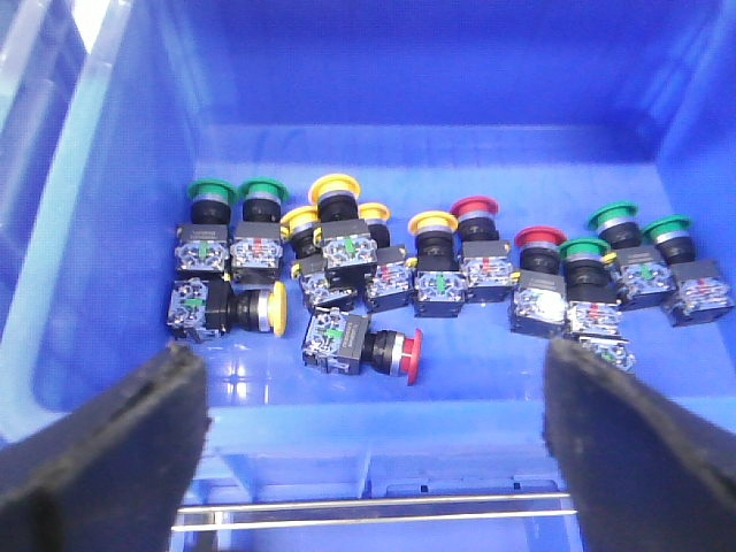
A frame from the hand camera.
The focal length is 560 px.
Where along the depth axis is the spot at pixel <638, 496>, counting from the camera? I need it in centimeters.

8.2 cm or so.

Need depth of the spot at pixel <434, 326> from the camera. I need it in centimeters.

Close to 40.9 cm.

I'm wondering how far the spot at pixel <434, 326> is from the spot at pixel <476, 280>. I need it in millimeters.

roughly 46 mm

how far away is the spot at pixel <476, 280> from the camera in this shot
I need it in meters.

Estimated at 0.401 m.

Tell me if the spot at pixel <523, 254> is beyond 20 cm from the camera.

yes

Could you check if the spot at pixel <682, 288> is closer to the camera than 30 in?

yes

